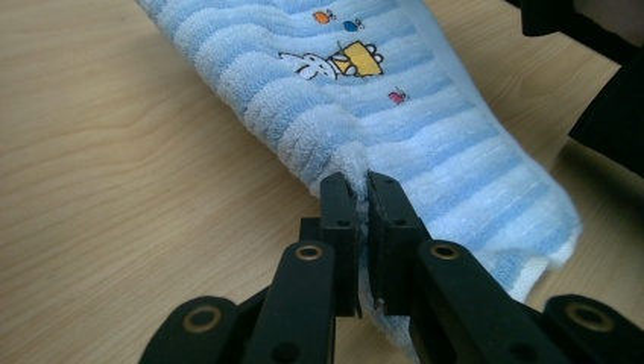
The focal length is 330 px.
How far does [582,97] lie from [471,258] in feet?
0.819

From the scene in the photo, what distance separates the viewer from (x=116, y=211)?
0.147m

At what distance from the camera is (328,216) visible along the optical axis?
8.3cm

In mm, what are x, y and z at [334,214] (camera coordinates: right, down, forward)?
(3, 8, 84)

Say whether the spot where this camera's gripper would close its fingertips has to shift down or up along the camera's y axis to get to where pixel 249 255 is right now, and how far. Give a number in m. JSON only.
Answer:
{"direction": "down", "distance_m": 0.025}

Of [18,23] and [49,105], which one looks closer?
[49,105]

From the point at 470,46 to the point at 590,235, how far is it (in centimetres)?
16.4

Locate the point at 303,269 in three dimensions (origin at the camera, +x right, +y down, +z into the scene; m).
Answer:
(-0.004, 0.017, 0.065)

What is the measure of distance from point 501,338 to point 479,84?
0.226 meters

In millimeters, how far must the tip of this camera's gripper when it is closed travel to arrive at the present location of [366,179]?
10

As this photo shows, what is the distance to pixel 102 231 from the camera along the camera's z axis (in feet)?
0.465

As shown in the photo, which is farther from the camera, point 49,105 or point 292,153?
point 49,105

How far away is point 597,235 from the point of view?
0.174m

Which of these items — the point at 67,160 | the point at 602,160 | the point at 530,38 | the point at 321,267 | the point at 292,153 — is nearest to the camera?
the point at 321,267

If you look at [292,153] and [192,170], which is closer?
[292,153]

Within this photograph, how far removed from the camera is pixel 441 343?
0.066 m

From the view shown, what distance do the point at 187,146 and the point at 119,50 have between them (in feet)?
0.304

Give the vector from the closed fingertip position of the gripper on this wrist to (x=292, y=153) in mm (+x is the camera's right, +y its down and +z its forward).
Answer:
(-21, -18, 9)

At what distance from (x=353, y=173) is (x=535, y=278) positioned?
9.5 centimetres

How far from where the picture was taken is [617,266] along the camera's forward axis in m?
0.165

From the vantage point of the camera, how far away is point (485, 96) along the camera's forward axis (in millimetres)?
227

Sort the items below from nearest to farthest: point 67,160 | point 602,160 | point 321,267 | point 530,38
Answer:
point 321,267, point 67,160, point 602,160, point 530,38

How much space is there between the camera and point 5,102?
6.81 inches

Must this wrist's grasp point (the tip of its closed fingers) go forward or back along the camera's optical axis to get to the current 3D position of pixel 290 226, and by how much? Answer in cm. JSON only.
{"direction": "forward", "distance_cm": 4.0}

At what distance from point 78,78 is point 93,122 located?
0.127 feet

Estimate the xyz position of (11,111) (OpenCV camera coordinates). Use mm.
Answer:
(-162, -37, 170)

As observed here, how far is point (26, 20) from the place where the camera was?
0.211 metres
